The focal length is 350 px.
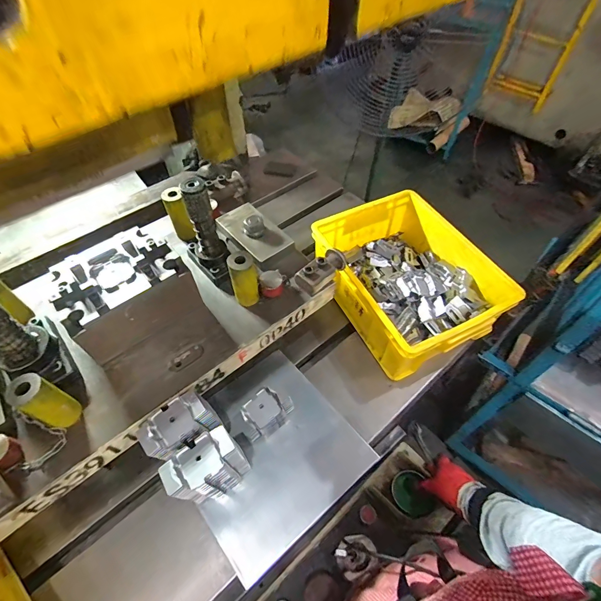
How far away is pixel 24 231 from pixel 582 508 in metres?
2.071

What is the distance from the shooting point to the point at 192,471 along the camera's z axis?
1.415 ft

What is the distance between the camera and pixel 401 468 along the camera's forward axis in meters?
0.672

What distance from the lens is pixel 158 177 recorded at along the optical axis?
3.642ft

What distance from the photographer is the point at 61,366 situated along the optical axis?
0.498m

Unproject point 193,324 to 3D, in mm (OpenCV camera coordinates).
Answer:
(-174, 39, 565)

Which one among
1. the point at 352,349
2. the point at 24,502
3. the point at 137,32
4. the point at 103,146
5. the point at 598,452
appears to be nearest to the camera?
the point at 137,32

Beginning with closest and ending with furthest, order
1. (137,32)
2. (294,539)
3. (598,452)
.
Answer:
(137,32), (294,539), (598,452)

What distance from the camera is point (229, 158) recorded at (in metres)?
0.942

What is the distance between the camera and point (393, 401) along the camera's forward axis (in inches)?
24.65

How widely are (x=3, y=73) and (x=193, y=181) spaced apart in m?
0.419

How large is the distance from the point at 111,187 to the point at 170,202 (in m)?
0.659

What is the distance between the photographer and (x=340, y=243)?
79.9cm

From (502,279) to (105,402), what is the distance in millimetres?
696

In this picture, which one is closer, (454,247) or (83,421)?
(83,421)

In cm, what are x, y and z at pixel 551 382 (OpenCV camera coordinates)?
(69.2, 22.5, 95.1)

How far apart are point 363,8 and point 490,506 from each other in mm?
581

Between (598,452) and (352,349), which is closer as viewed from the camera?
(352,349)

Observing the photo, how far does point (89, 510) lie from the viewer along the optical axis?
0.546 meters

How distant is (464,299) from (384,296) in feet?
0.487

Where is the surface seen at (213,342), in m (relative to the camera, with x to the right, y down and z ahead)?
(-0.140, 0.068, 0.558)

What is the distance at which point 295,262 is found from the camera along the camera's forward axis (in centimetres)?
65.6

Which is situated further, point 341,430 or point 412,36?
point 412,36
